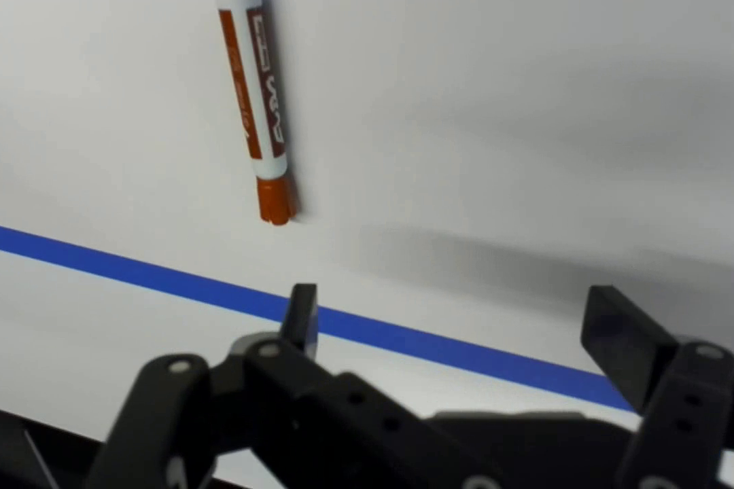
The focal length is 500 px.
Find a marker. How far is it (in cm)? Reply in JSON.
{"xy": [279, 199], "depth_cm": 24.5}
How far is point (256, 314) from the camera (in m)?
0.320
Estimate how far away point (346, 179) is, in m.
0.241
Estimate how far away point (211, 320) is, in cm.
33.9
